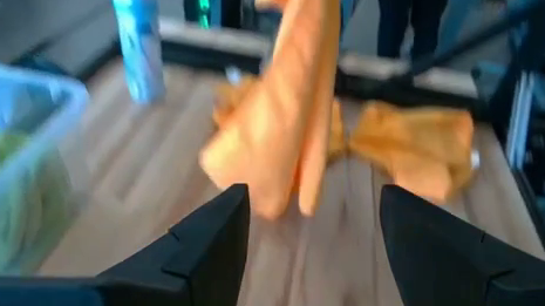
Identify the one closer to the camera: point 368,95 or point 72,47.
point 368,95

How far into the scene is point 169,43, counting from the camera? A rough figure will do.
roughly 771 millimetres

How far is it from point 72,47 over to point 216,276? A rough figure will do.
roughly 2842 millimetres

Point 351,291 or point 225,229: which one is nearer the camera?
point 225,229

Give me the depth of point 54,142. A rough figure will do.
roughly 352 millimetres

